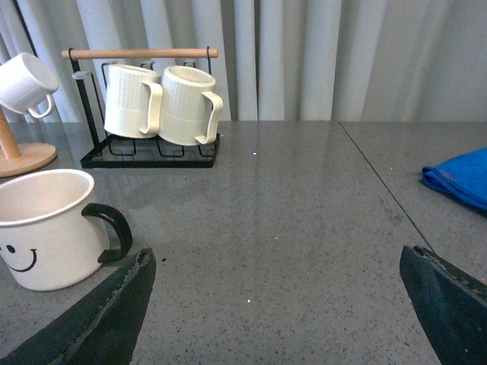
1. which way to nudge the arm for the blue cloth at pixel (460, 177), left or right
Right, no doubt.
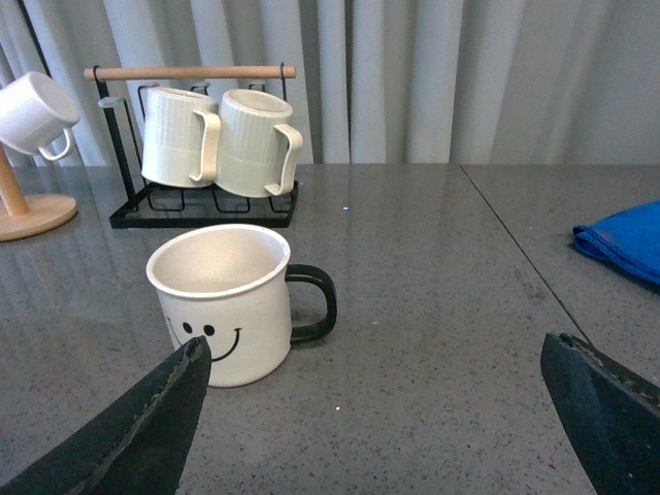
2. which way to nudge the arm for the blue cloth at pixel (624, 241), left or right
Right, no doubt.
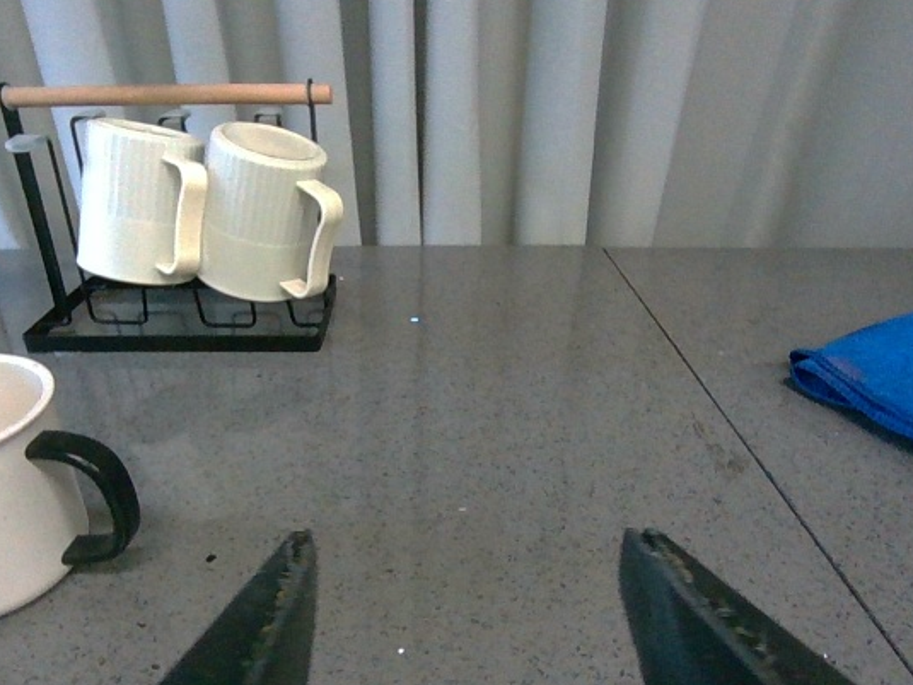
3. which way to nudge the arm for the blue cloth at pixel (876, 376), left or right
Right, no doubt.
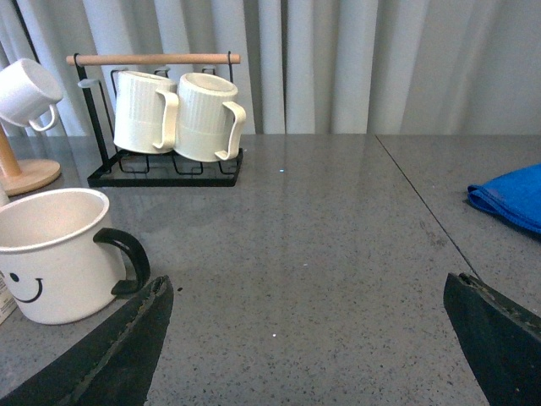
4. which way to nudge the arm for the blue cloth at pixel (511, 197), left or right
Right, no doubt.
